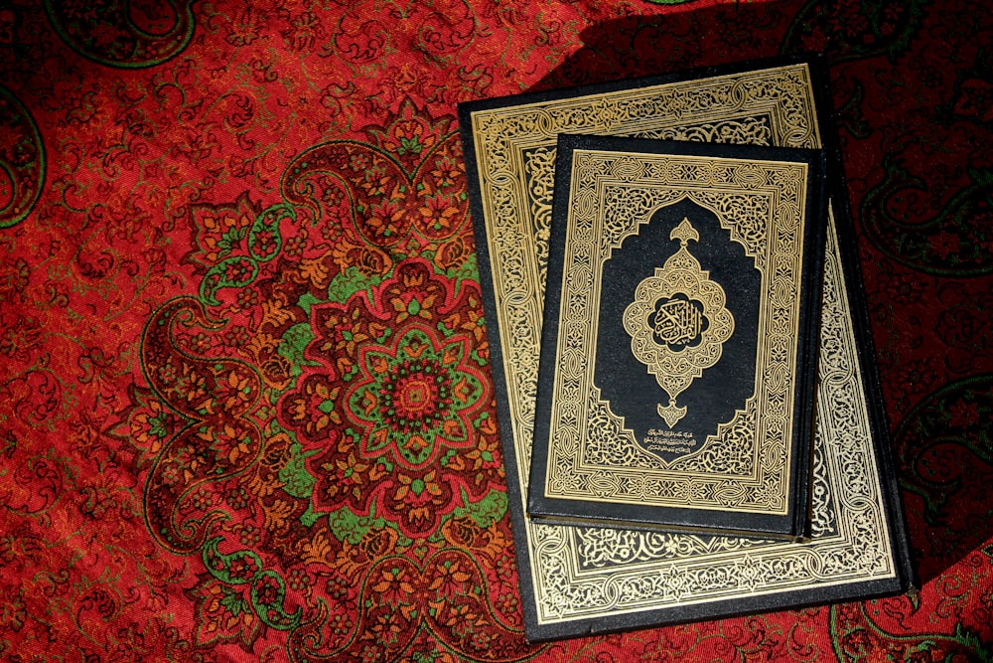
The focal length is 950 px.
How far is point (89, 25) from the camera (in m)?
0.493
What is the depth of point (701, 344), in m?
0.425
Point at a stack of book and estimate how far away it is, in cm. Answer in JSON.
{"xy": [681, 350], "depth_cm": 42.5}
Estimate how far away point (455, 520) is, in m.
0.457
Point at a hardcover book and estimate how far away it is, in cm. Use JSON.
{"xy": [845, 363], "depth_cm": 43.0}
